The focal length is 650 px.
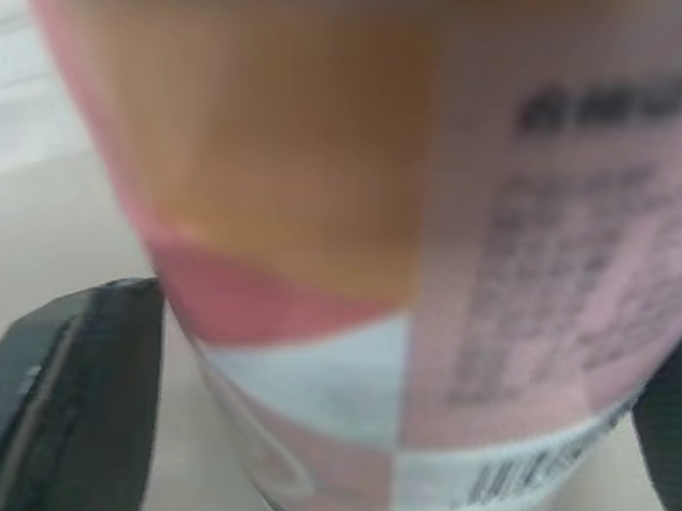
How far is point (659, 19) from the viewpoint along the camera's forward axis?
0.042 metres

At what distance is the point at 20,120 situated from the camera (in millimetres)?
153

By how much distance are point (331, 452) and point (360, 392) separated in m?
0.011

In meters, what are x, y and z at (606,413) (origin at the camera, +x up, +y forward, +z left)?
(-0.017, 0.072, -0.029)

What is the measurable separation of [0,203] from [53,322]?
81 mm

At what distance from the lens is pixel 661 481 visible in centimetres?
8.2

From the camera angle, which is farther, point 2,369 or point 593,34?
point 2,369

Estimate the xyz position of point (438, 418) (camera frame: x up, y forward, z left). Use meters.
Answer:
(-0.015, 0.059, -0.009)

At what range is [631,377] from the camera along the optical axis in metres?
0.068

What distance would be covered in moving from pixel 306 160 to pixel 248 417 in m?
0.034

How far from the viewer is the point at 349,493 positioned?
7.1 cm

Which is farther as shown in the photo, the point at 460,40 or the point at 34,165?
the point at 34,165

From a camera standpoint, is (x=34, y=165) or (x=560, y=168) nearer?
(x=560, y=168)

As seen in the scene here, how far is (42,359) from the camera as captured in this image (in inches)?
2.58

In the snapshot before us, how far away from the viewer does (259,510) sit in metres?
0.086

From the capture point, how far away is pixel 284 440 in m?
0.069
